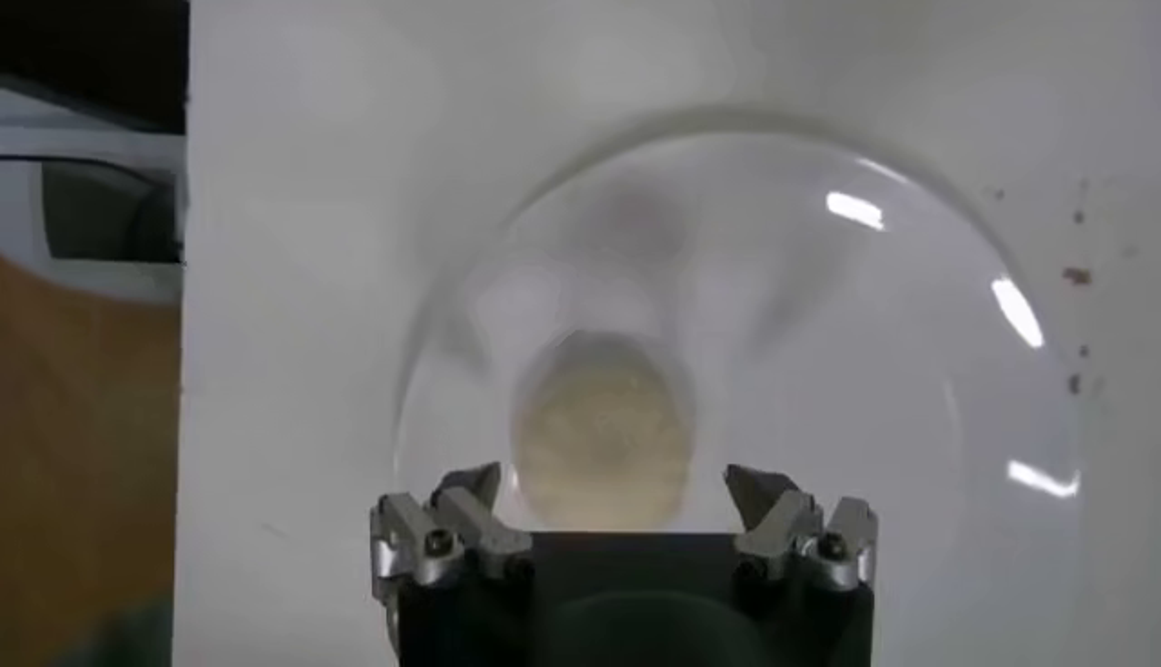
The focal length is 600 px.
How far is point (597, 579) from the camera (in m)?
0.14
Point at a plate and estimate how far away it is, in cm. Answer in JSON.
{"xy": [871, 363], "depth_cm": 29.1}
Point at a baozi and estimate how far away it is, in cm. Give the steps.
Position in the image: (603, 430)
Endpoints: (514, 434), (690, 434)
Span in pixels = 690 - 514 = 176 px
Actual span ≈ 8.4 cm
Depth = focal length * actual span / span in pixels = 600 * 8.4 / 176 = 28.6 cm
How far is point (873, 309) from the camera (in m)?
0.29
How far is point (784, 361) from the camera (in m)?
0.29
